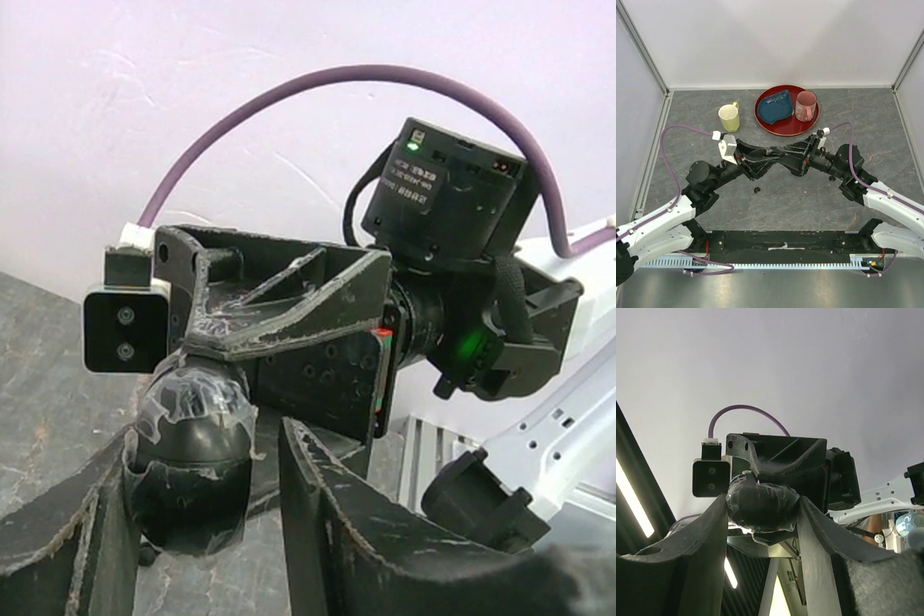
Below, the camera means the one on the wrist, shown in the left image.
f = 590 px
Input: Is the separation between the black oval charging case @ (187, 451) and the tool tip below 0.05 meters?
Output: yes
